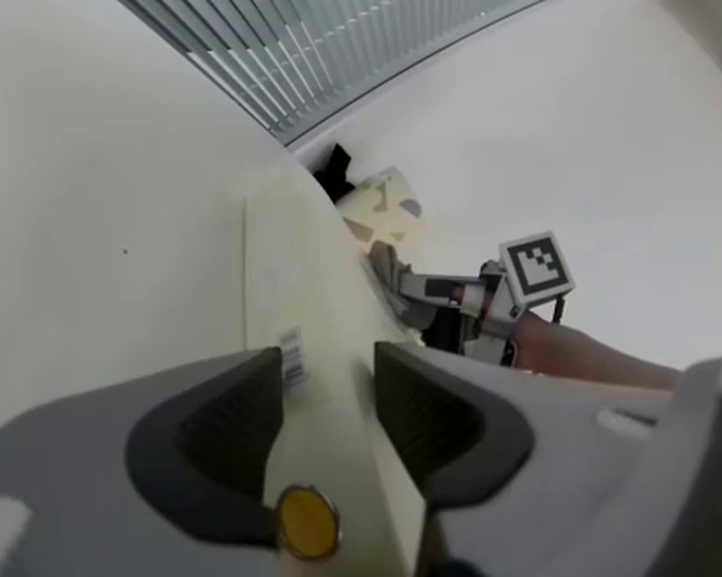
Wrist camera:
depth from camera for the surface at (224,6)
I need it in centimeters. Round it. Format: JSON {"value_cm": 18}
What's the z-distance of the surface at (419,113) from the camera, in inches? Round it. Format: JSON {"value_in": 23}
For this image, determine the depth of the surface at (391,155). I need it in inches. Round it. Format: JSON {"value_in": 27}
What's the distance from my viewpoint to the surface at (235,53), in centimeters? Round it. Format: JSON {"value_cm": 26}
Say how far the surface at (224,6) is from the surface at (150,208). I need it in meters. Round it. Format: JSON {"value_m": 0.33}
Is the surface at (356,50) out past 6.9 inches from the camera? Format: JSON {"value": true}
